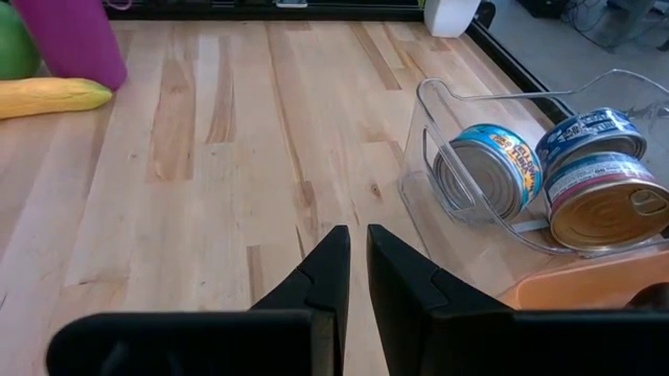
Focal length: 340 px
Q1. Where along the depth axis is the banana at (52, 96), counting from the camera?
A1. about 34 cm

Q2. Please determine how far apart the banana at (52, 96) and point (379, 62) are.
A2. about 40 cm

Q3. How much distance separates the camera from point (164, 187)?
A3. about 31 cm

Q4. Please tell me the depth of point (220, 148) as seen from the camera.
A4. about 35 cm

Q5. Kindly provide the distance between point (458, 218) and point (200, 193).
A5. about 24 cm

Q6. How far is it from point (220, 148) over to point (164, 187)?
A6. about 7 cm

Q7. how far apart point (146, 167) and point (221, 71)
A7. about 18 cm

